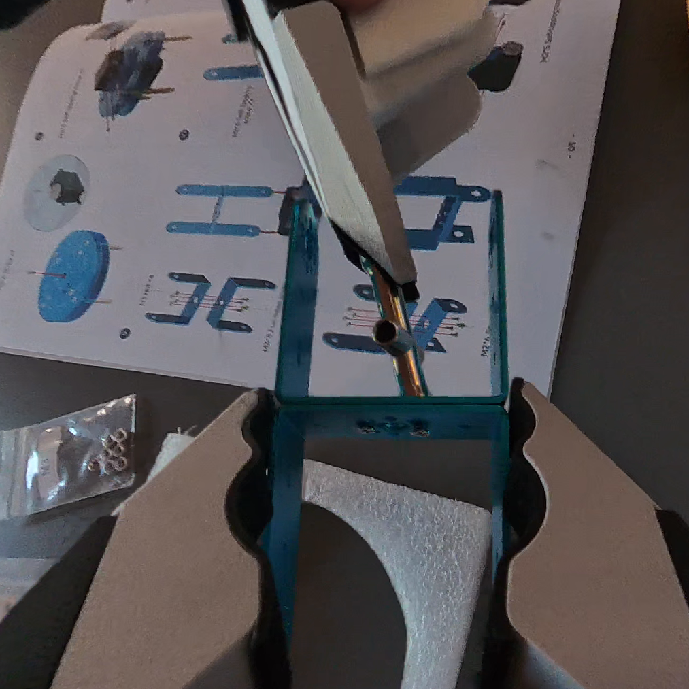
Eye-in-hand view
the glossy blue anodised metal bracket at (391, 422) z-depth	13.7 cm
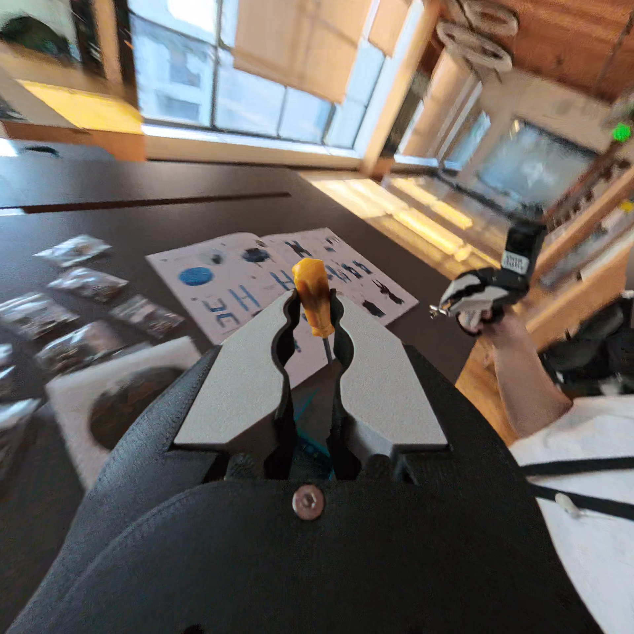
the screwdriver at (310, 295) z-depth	13.6 cm
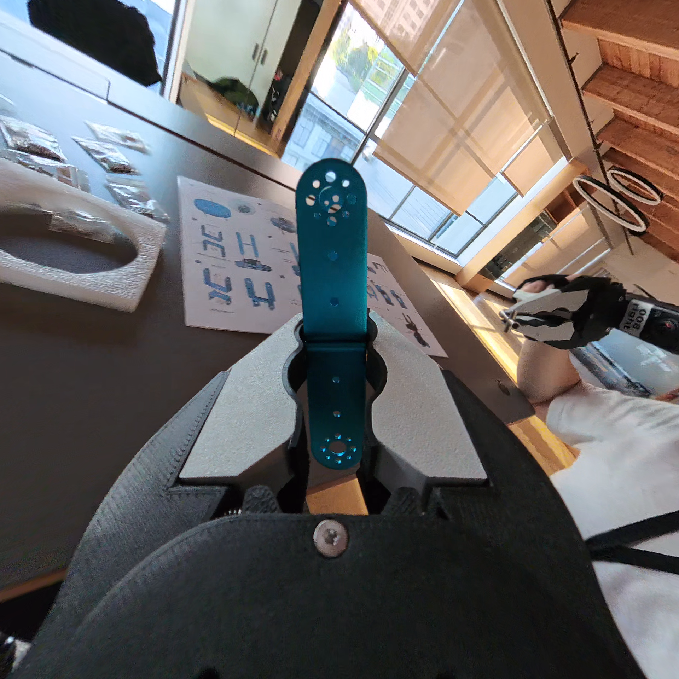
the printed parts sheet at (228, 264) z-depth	32.7 cm
